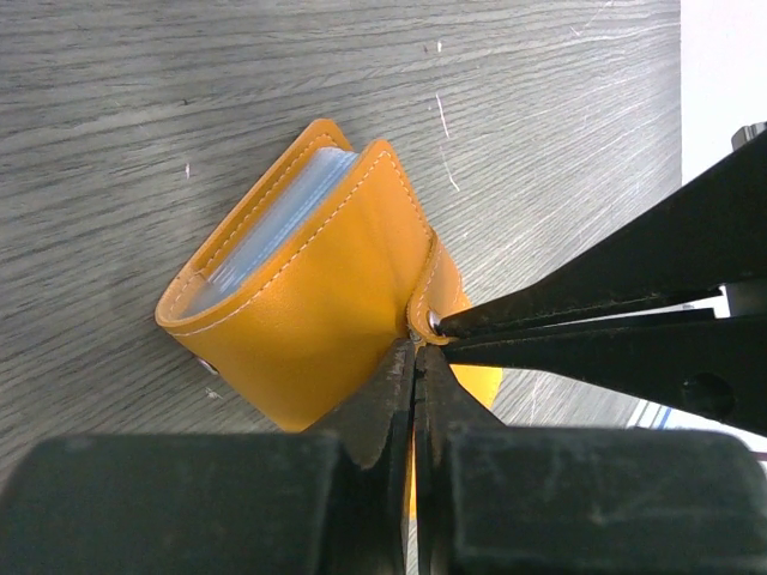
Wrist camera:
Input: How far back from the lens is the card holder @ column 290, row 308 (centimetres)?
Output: It's about 12 cm away.
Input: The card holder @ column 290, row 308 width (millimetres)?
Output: Just about 68 mm.
